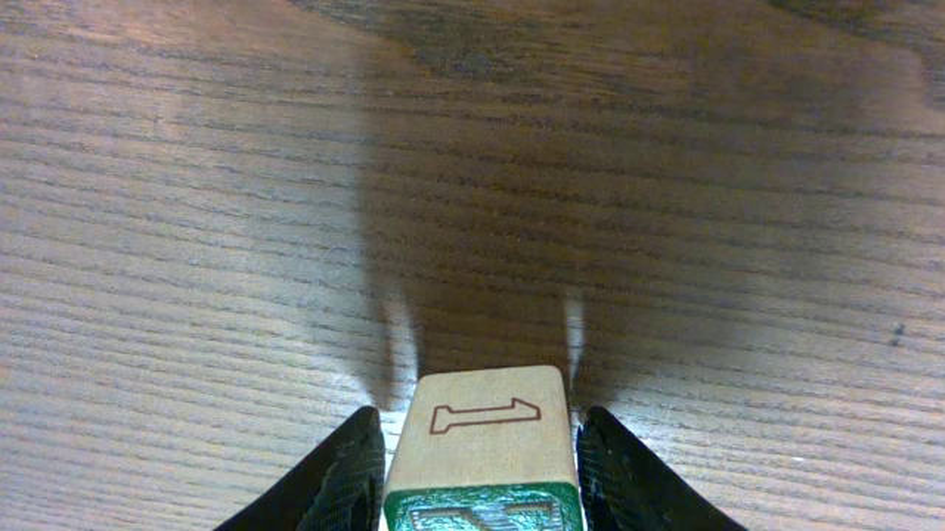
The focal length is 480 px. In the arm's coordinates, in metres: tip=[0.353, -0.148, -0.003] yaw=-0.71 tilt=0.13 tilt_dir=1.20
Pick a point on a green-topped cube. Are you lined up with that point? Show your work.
Green-topped cube: pixel (480, 434)
Where the gripper would land: (471, 435)
Offset right in the picture ≈ 0.002 m
Offset up in the picture ≈ 0.010 m
Picture right, in the arm's axes = (cos(yaw), sin(yaw)) = (cos(-0.71), sin(-0.71)) = (0.758, -0.652)
Picture up, in the arm's axes = (-sin(yaw), cos(yaw)) = (0.652, 0.758)
Move = offset right × picture right + offset up × picture up = 0.002 × (0.758, -0.652) + 0.010 × (0.652, 0.758) = (0.008, 0.006) m
Target = tip + move = (0.353, -0.148) + (0.008, 0.006) = (0.361, -0.142) m
Length of the move = √(0.008² + 0.006²) = 0.010 m
Lined up (within 0.02 m)? 0.010 < 0.02, so yes
